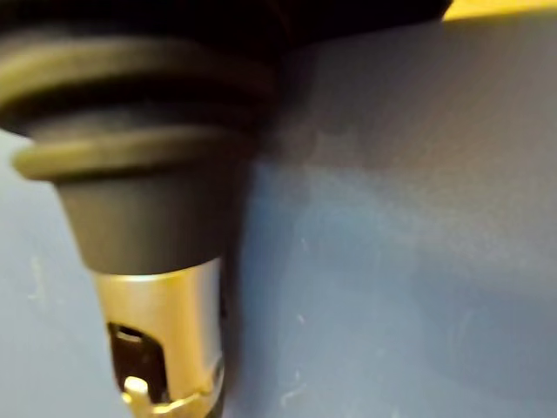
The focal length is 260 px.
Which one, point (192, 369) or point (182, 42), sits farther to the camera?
point (192, 369)

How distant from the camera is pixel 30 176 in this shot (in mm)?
70

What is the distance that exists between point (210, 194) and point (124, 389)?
73 mm

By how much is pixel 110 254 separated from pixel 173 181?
2.9 cm

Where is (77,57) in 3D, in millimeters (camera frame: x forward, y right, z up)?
(53, -40, 34)

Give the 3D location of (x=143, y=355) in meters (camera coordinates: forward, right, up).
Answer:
(0.082, -0.040, -0.043)

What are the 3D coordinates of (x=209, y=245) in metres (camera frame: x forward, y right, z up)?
(0.082, -0.019, -0.008)

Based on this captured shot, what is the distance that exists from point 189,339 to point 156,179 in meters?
0.052

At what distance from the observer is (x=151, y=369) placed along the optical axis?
0.273 feet

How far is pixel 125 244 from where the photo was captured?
7.2cm

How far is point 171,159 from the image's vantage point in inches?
2.58

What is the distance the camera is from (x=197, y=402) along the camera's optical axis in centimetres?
8.9

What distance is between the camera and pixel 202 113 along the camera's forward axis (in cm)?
6.7

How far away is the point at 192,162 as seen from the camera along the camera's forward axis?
0.228 feet

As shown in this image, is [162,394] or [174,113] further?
[162,394]

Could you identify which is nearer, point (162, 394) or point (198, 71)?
point (198, 71)

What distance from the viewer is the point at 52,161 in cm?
6.5

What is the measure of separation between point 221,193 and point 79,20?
4.9 centimetres

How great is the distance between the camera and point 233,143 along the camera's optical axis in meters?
0.077

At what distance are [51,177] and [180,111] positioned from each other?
0.127 ft
